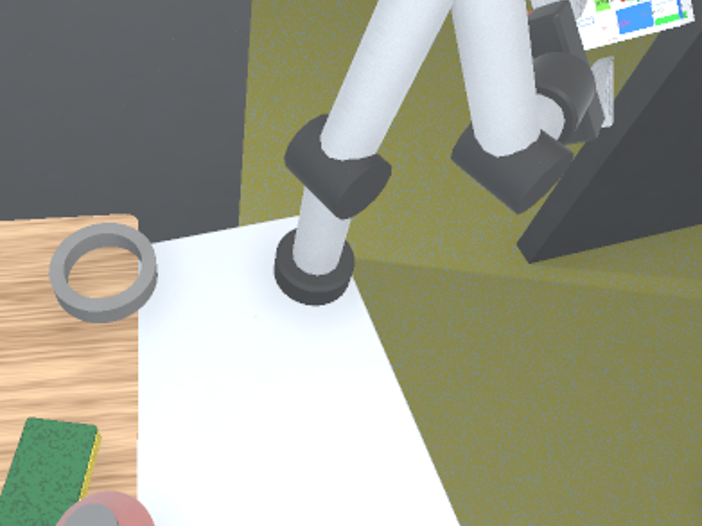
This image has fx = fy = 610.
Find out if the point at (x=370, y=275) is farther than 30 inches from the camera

Yes

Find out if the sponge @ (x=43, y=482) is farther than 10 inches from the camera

Yes

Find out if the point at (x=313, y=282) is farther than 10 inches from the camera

Yes

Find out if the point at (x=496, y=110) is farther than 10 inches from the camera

Yes

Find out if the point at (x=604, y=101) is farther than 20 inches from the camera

Yes

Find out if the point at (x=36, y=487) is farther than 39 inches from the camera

No

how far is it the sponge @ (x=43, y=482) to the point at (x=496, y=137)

About 17.0 inches

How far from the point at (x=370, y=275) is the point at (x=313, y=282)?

About 31.5 inches

